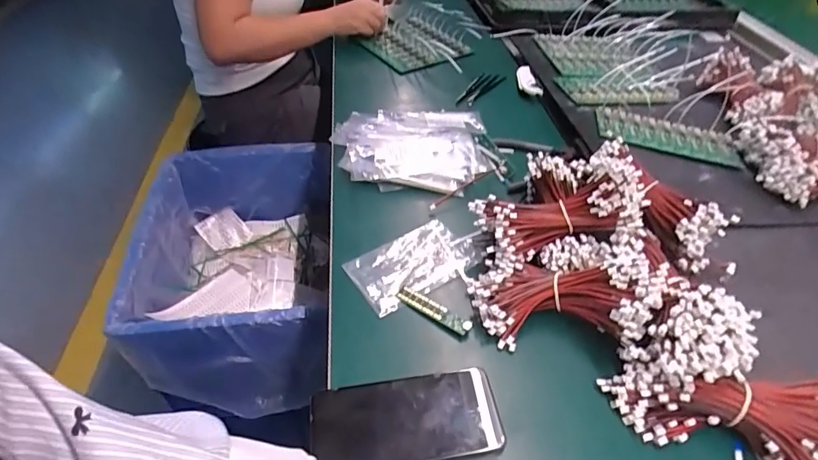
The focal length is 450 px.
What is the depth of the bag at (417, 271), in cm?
50.8
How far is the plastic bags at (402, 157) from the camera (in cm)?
65.3
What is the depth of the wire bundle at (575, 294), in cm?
44.0
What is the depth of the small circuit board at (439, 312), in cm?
45.8
